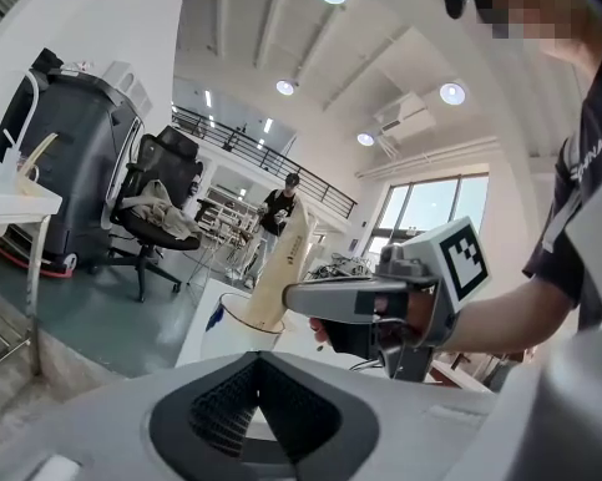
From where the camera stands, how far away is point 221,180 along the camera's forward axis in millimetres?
5954

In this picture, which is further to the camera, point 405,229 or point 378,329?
point 405,229

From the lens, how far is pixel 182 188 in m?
1.278

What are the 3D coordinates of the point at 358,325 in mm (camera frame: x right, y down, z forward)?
(60, 84, 180)

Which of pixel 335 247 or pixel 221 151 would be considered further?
pixel 335 247

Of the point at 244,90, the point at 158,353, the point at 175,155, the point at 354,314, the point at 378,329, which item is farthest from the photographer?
the point at 244,90

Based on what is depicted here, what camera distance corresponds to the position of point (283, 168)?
6.237 meters

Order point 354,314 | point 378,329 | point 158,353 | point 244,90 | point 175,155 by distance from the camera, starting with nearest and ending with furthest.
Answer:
point 354,314 → point 378,329 → point 158,353 → point 175,155 → point 244,90

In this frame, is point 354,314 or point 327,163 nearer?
point 354,314

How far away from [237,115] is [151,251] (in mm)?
6555

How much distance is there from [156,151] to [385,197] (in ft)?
21.911

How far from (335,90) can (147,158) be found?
660.9 cm

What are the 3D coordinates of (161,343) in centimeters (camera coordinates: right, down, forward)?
(-63.5, 48.1, 64.5)

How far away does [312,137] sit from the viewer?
20.431 feet

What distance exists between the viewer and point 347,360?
48.1cm

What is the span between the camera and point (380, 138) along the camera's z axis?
18.267 ft

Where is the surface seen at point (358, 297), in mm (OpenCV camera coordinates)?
(46, 43, 144)

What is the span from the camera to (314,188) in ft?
21.668

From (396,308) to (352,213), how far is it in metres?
7.269

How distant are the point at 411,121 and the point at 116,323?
257.80 inches

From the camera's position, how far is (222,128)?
5.610 metres

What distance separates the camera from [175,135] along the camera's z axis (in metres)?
1.159

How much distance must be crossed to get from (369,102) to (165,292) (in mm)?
6927
